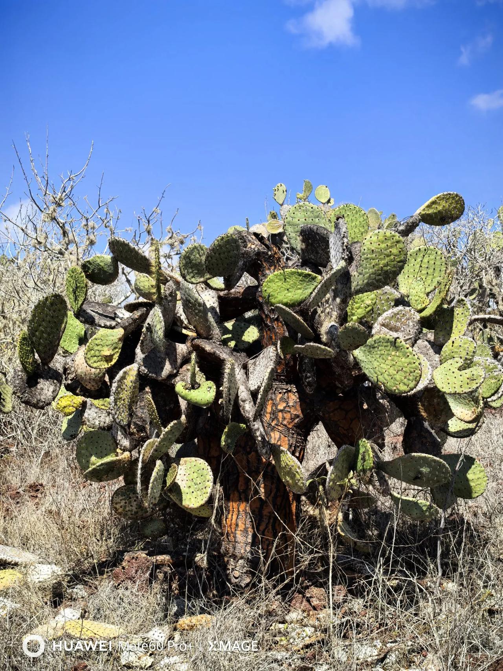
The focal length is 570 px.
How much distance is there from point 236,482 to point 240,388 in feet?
1.77

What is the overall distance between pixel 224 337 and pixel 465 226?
7049 millimetres

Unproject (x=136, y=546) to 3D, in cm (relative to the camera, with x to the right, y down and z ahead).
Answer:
(-67, 122, 330)

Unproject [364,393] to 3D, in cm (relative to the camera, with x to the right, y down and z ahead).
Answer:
(57, 29, 286)

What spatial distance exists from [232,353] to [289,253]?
416 centimetres

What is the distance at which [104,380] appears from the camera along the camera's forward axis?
9.43ft

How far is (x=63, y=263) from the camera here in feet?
20.1

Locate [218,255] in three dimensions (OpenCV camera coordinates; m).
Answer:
(-0.15, -0.37, 2.61)

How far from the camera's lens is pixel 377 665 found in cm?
212

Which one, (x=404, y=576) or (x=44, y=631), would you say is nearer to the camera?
(x=44, y=631)

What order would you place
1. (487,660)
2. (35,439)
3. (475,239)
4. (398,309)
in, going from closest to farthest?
(487,660), (398,309), (35,439), (475,239)

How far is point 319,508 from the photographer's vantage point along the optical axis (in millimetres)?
2777

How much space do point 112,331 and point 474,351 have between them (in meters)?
1.62

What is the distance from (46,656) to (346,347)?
1652 mm

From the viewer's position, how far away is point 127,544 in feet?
10.9

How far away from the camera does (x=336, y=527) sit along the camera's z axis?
2.85 meters

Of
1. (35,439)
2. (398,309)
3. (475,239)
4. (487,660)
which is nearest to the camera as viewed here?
(487,660)

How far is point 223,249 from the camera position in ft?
8.47

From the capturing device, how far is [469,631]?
2166 mm

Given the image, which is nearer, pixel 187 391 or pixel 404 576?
pixel 187 391

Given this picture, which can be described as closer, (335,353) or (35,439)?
(335,353)

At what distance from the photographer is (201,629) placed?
2.25m

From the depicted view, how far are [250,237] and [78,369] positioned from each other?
3.37 feet
